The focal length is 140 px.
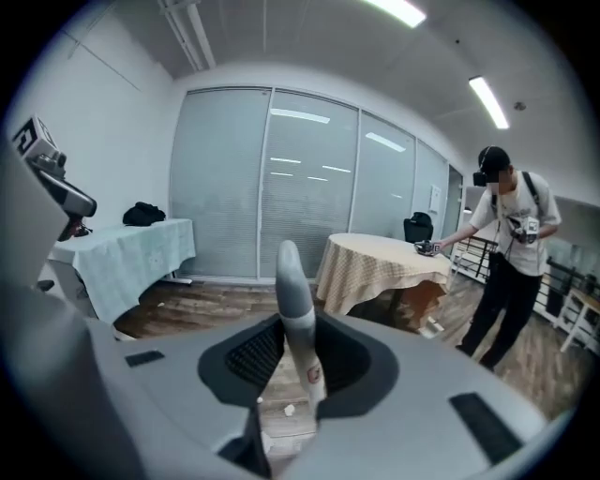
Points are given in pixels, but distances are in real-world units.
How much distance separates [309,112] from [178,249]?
204.1 cm

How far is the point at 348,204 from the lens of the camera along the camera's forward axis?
165.4 cm

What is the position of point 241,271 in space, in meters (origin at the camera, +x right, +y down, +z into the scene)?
(-0.725, 0.342, 1.613)

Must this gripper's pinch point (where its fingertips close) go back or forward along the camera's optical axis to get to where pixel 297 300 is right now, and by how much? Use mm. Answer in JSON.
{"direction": "back", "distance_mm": 23}

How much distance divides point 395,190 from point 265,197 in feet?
5.772

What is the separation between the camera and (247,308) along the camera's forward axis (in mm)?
1228

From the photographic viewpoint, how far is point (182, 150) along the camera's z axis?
3.711 feet

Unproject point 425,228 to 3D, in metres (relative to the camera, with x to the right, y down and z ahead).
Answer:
(1.465, -0.176, 1.362)

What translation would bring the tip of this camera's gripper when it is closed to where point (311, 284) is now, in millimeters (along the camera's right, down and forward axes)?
(138, 486, 1683)

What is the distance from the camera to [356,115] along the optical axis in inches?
54.22

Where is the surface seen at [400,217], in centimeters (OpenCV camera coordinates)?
(149.7, -37.9, 186.7)

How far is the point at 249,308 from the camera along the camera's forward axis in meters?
1.230

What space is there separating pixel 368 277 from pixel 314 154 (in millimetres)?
1398

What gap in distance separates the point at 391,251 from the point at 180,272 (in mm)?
2249

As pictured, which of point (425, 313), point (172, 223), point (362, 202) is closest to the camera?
point (425, 313)

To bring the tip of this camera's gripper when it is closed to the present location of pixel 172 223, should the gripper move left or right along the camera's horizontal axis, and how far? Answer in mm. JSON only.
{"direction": "left", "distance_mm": 1171}

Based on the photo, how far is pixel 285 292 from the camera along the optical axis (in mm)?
83

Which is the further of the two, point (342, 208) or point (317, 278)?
point (342, 208)

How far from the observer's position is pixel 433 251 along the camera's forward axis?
816 mm

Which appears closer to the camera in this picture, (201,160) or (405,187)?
(201,160)

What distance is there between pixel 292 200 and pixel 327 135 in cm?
87.8

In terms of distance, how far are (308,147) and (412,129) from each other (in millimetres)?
1824

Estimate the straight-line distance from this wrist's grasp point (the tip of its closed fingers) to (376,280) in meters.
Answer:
0.739

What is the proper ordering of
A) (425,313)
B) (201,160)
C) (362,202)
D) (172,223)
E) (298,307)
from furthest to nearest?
(362,202)
(201,160)
(172,223)
(425,313)
(298,307)

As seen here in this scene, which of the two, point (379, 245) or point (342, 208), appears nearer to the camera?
point (379, 245)

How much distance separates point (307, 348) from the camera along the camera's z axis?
94mm

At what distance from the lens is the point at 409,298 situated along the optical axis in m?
1.121
